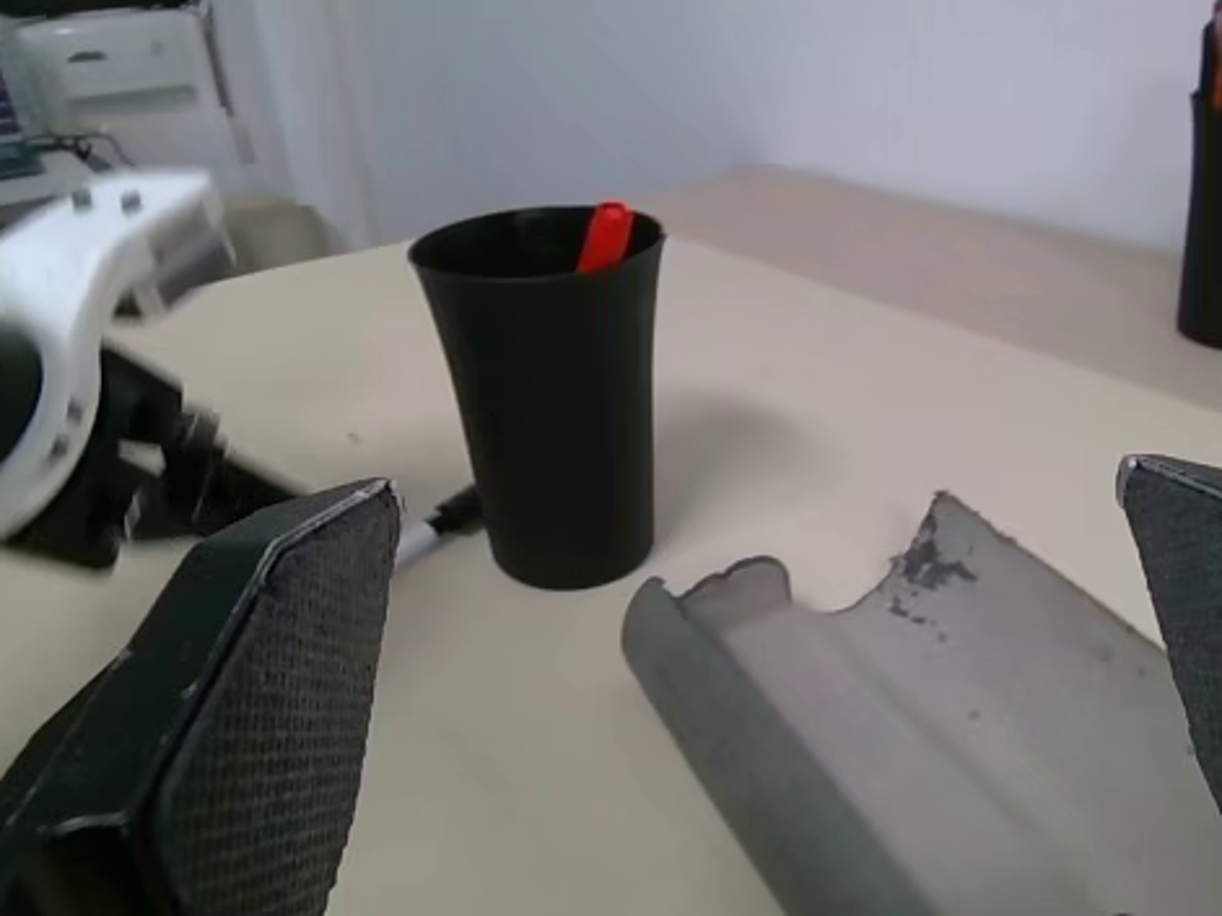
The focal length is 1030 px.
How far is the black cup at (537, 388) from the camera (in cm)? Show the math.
True size ≈ 12.6 cm
Opposite edges: (537, 211), (537, 585)
Apparent size = 585 - 211 = 374 px
Depth = focal length · true size / apparent size = 1030 · 12.6 / 374 = 34.7 cm
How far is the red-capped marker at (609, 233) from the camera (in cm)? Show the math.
True size ≈ 1.9 cm
Opposite edges: (599, 268), (618, 204)
Apparent size = √((618 - 599)² + (268 - 204)²) = 67 px
Depth = focal length · true size / apparent size = 1030 · 1.9 / 67 = 29.2 cm
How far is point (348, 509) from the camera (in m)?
0.089
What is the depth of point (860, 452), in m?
0.410
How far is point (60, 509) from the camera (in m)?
0.258
